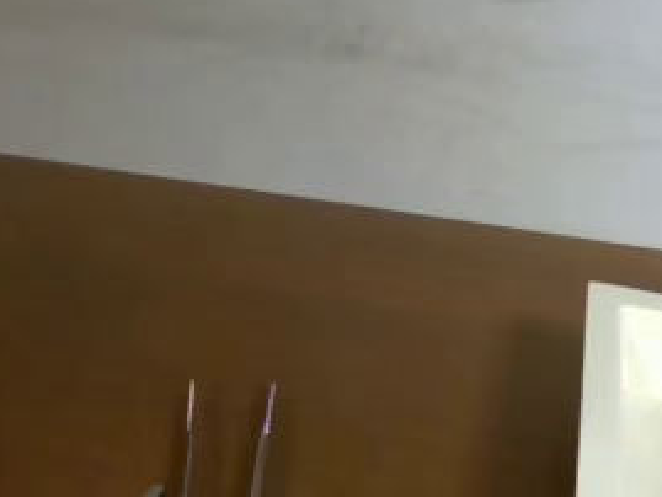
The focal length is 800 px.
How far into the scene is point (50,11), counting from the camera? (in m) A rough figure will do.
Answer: It's about 0.64 m away.
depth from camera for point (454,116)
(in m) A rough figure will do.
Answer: 0.59 m or so.
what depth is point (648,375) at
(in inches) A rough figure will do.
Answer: The camera is 17 in from point (648,375).
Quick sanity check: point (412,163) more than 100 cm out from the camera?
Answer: No
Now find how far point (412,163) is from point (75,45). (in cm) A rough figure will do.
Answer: I'd say 28 cm.
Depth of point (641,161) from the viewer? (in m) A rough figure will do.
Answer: Depth: 0.57 m.
